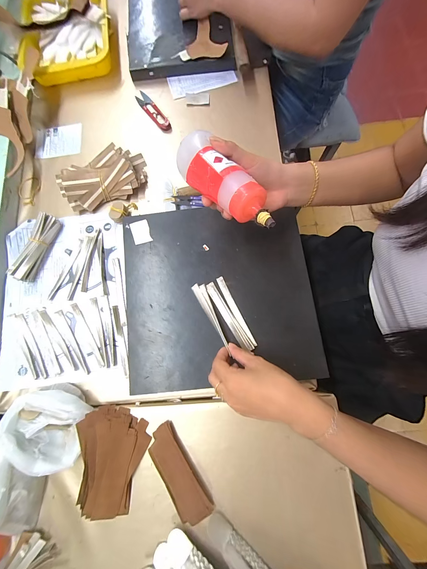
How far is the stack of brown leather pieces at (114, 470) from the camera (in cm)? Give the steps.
Edge pixels: (108, 405), (109, 519)
Physical size ≈ 16.8 cm
Size in the image = √((109 − 108)² + (519 − 405)²) = 114 px
Focal length ≈ 220 px
Depth = focal length × physical size / size in the image = 220 × 16.8 / 114 = 32.4 cm
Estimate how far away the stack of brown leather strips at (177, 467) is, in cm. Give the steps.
Edge pixels: (157, 428), (203, 520)
Physical size ≈ 15.2 cm
Size in the image = √((203 − 157)² + (520 − 428)²) = 103 px
Depth = focal length × physical size / size in the image = 220 × 15.2 / 103 = 32.5 cm
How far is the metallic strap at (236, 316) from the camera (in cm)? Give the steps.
Edge pixels: (218, 278), (254, 348)
Physical size ≈ 12.7 cm
Size in the image = √((254 − 218)² + (348 − 278)²) = 79 px
Depth = focal length × physical size / size in the image = 220 × 12.7 / 79 = 35.4 cm
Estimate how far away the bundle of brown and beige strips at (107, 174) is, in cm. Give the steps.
Edge pixels: (63, 197), (142, 155)
Physical size ≈ 17.0 cm
Size in the image = √((142 − 63)² + (197 − 155)²) = 89 px
Depth = focal length × physical size / size in the image = 220 × 17.0 / 89 = 42.0 cm
